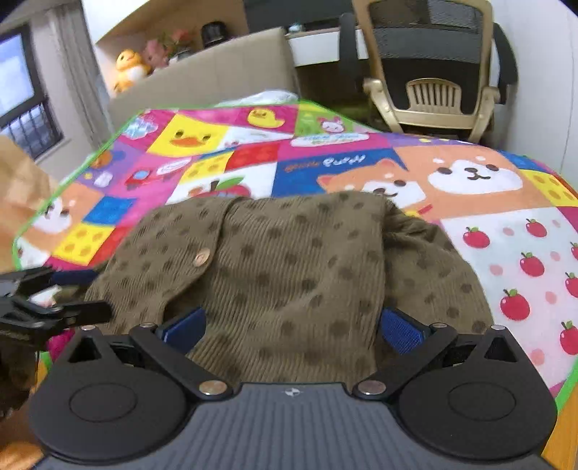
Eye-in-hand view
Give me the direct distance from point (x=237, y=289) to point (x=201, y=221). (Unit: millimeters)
Approximately 75 millimeters.
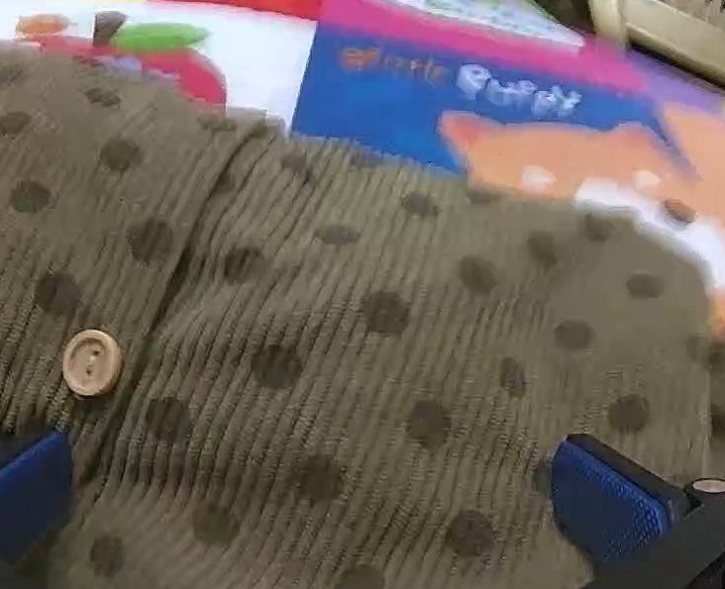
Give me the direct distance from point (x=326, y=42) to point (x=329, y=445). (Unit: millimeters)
Approximately 275 millimeters.
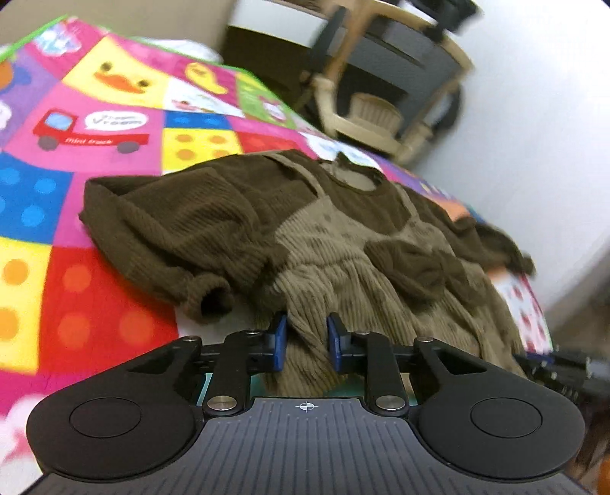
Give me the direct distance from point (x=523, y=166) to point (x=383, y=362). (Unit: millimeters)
Approximately 931 millimeters.
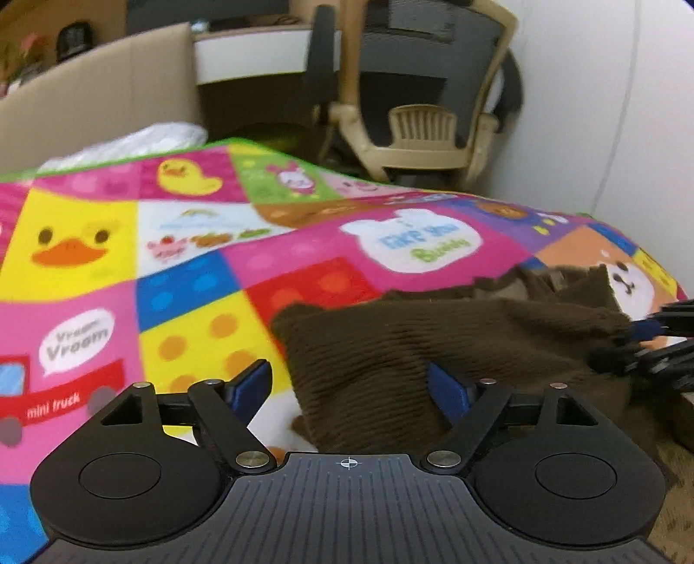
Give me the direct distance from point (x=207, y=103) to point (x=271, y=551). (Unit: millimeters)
Approximately 1338 millimeters.
